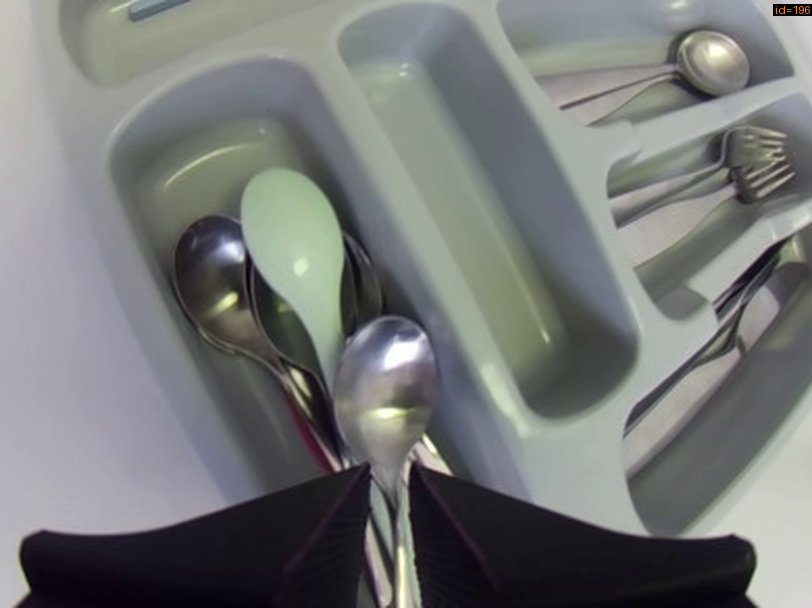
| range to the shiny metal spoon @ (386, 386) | 10.8 cm |
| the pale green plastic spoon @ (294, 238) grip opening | 2.0 cm |
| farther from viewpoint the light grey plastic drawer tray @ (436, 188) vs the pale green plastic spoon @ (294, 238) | The light grey plastic drawer tray |
